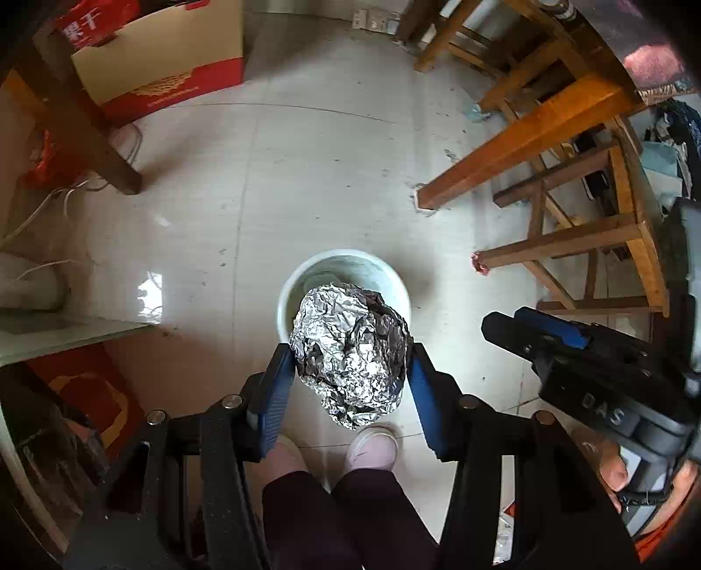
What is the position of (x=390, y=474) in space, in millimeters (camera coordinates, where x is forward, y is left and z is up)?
(437, -82, -388)

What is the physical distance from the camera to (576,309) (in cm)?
51.2

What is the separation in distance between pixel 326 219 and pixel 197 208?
0.867ft

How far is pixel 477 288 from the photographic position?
615 millimetres

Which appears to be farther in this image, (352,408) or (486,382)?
(486,382)

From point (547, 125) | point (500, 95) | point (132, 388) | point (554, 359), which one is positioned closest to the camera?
point (554, 359)

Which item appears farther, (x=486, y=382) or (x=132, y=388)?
(x=486, y=382)

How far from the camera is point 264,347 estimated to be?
0.47m

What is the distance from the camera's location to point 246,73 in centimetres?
49.9

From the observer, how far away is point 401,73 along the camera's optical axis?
62.1 centimetres

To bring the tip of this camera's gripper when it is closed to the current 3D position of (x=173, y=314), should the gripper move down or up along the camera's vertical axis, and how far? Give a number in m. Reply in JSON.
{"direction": "down", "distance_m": 0.027}

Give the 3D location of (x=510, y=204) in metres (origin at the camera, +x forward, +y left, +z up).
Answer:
(0.623, -0.442, 0.214)

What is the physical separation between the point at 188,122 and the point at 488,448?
2.317 ft

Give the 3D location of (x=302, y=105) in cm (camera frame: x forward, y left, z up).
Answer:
(53.2, 11.1, 41.9)

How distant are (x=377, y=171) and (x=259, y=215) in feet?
0.90

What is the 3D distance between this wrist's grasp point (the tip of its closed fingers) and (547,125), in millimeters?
353

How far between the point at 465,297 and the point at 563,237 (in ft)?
0.94

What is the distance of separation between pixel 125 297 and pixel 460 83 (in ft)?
3.75

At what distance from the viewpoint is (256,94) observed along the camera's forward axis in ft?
1.65

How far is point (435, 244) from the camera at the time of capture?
1.935 feet

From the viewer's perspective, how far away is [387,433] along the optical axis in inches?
19.65

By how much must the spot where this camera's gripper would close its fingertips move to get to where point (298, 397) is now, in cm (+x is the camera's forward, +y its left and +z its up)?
(35.1, 10.0, -19.0)

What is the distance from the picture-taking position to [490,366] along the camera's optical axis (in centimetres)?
61.3

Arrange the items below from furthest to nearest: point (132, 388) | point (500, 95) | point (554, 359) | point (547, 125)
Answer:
point (500, 95), point (132, 388), point (547, 125), point (554, 359)

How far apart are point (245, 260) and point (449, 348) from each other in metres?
0.48

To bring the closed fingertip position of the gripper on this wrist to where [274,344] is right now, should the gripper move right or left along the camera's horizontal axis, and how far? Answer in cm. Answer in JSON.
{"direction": "left", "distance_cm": 14.1}

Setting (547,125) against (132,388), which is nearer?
(547,125)
